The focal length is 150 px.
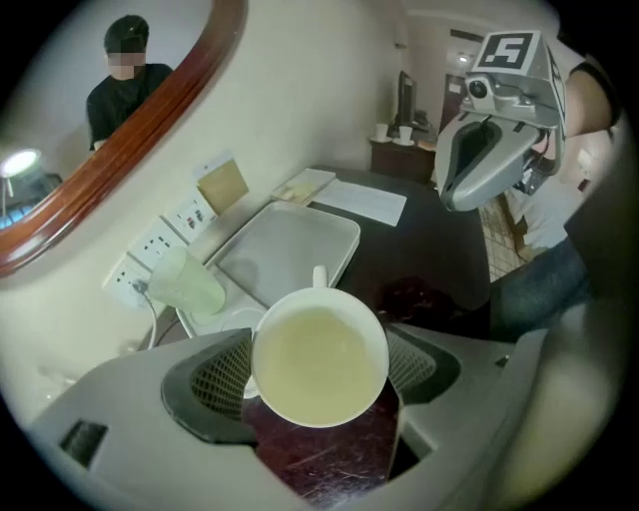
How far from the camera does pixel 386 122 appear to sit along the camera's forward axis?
3.362 ft

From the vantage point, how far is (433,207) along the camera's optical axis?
0.30 metres

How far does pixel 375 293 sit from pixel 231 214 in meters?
0.37

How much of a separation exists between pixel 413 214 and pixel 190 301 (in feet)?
1.44

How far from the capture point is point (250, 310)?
0.674 ft

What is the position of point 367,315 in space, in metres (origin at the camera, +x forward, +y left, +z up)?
(0.084, -0.031, -0.038)

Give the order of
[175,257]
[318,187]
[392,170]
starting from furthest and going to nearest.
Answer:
[392,170]
[318,187]
[175,257]

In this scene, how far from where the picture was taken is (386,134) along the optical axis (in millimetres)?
782

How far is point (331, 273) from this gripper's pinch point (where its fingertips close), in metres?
0.12

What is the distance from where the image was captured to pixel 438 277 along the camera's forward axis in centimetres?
20.6

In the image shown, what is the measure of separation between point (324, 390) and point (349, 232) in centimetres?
24.4

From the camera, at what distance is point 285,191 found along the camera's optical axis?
0.40 metres

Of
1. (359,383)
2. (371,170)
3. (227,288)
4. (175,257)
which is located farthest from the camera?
(371,170)

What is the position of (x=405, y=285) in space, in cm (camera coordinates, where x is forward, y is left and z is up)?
(21.1, -13.9, -5.1)

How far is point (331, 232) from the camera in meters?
0.28

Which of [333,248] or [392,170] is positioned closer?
[333,248]

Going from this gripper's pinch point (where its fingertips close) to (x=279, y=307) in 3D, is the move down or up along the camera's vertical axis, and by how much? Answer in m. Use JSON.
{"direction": "up", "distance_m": 0.019}

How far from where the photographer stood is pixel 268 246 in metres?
0.29

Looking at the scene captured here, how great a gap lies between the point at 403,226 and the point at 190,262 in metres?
0.37

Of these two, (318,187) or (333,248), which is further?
(318,187)

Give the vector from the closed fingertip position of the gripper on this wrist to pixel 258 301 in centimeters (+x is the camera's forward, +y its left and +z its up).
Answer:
(10.1, 9.5, -2.0)

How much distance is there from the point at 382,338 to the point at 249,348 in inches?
3.10

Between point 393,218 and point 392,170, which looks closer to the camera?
point 393,218

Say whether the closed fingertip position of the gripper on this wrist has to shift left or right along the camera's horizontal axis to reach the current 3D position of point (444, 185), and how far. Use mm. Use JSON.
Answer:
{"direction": "right", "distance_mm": 94}

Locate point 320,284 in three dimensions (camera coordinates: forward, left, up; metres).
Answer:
(0.101, -0.003, -0.022)

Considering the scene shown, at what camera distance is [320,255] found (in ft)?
0.84

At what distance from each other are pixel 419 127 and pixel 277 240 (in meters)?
1.81
